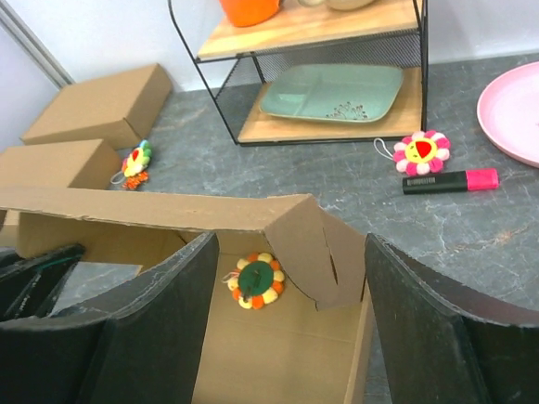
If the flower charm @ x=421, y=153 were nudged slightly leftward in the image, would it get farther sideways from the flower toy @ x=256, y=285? no
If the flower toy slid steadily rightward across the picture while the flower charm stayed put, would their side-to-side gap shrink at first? yes
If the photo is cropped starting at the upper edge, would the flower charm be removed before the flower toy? yes
